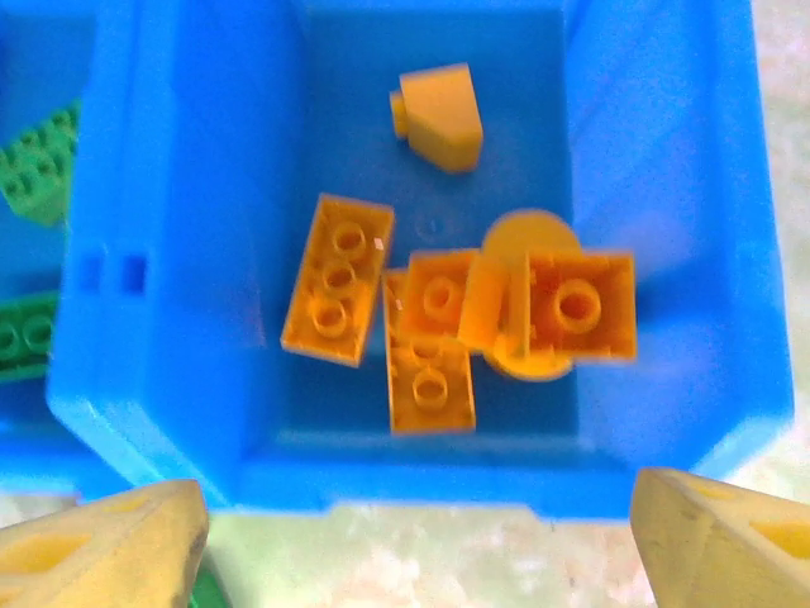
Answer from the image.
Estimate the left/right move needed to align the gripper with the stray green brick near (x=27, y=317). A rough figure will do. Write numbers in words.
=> Sixteen centimetres left.
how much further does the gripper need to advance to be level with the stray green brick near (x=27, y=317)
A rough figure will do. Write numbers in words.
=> Eleven centimetres.
